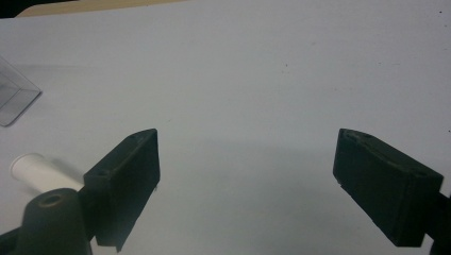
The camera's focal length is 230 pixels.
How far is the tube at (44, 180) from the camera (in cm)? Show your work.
Real size ≈ 2.4 cm
Edges: (39, 191), (52, 164)
Size in pixels = sqrt((52 - 39)^2 + (191 - 164)^2) = 30 px
Depth = focal length * real size / size in pixels = 230 * 2.4 / 30 = 18.4 cm
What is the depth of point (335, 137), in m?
0.176
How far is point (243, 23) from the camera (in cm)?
29.2
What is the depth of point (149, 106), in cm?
24.0
